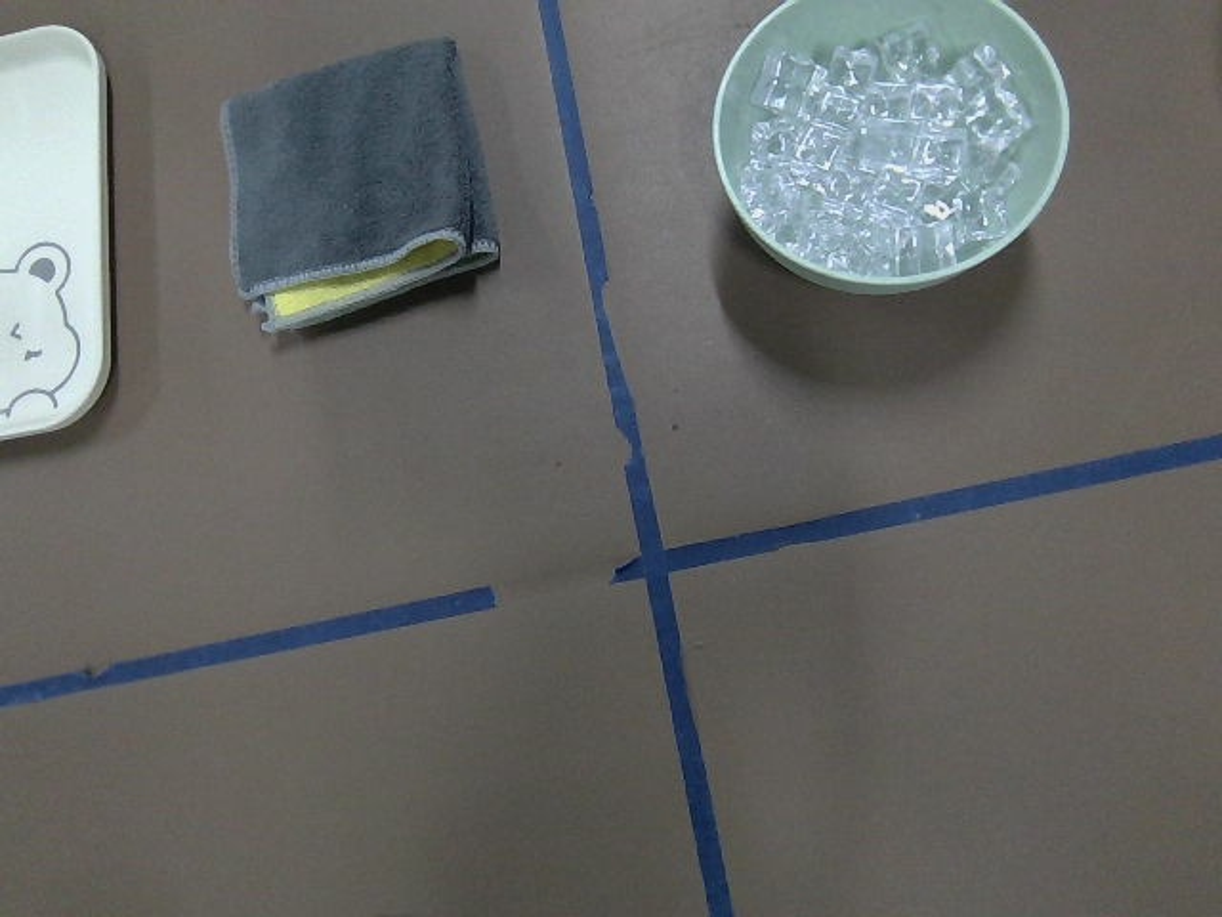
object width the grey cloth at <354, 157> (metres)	0.13
